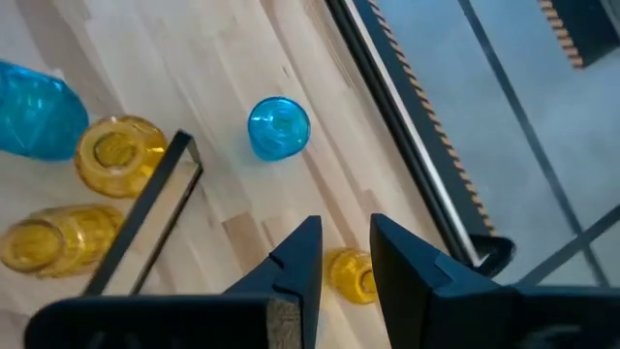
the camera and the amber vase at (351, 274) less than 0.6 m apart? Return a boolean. True
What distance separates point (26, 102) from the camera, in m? Point (26, 102) sits about 0.232 m away.
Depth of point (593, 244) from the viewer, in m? Roughly 1.736 m.
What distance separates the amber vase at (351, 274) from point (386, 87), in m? 0.281 m
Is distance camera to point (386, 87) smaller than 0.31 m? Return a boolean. False
